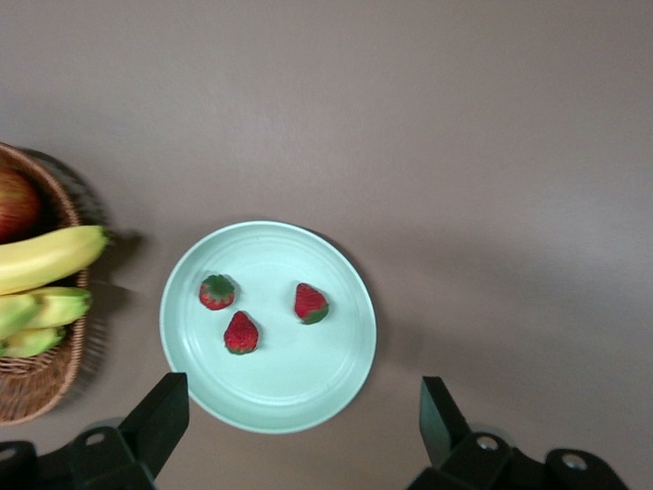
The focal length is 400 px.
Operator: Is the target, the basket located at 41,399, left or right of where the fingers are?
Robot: left
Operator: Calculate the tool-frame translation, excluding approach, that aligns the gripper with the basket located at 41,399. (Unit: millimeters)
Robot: 276 left, 106 down
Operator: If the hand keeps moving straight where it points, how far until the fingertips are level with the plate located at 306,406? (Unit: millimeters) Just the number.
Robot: 199
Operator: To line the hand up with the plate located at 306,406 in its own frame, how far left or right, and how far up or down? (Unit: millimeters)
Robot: 12 left, 104 down
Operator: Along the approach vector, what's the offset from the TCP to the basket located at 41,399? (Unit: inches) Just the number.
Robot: 8
